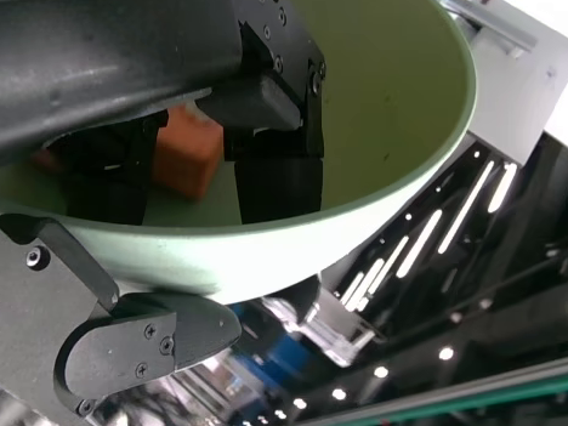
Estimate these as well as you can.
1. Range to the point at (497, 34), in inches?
48.7 inches
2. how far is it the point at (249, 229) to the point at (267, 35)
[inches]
1.8 inches
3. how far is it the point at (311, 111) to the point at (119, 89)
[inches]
2.9 inches
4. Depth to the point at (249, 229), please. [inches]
4.0 inches
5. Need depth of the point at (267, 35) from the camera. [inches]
4.4 inches
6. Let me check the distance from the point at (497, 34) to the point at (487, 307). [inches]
157.1 inches
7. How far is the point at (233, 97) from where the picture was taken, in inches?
4.5 inches
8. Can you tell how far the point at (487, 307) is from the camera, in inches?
185.4 inches
